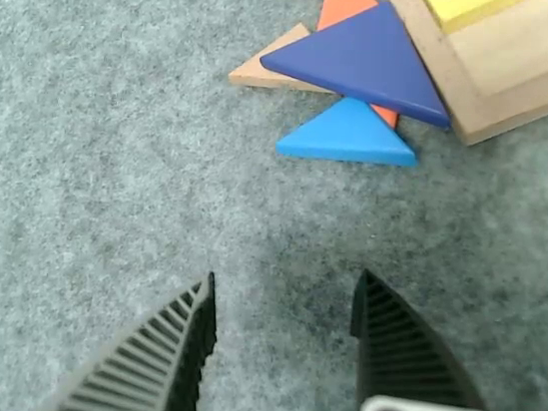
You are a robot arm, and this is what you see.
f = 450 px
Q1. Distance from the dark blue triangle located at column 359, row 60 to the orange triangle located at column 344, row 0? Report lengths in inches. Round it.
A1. 1 inch

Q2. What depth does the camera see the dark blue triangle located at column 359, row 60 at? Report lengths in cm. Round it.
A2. 14 centimetres

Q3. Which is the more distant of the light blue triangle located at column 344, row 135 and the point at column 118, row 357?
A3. The light blue triangle located at column 344, row 135

